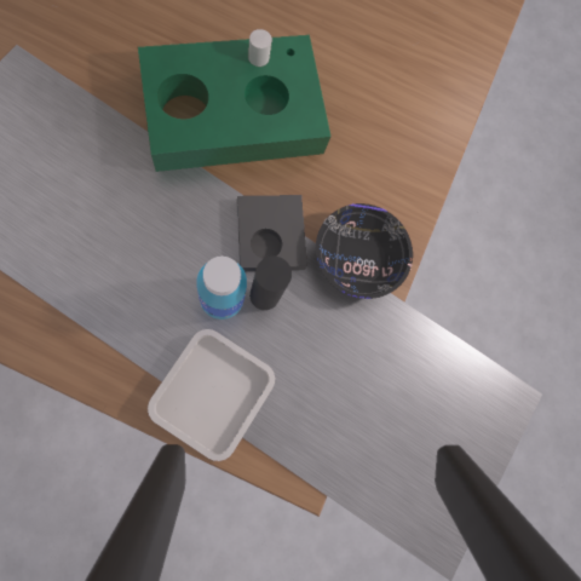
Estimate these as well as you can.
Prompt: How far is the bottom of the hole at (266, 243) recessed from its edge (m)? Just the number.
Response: 0.013

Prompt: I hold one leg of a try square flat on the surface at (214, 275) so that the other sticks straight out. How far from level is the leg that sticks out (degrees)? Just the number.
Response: 90

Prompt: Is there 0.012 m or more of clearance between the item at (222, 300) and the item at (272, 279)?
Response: no

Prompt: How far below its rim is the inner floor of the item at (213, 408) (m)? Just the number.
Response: 0.013

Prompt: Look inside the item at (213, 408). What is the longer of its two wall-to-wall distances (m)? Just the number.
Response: 0.086

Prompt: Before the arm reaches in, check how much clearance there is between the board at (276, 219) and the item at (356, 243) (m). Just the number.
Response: 0.012

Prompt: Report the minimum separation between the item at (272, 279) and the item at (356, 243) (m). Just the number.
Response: 0.040

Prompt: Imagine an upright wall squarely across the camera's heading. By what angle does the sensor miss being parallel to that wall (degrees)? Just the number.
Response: 75

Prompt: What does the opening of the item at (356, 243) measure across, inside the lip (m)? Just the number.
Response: 0.090

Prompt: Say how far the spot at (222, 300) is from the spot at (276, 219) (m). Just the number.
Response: 0.123

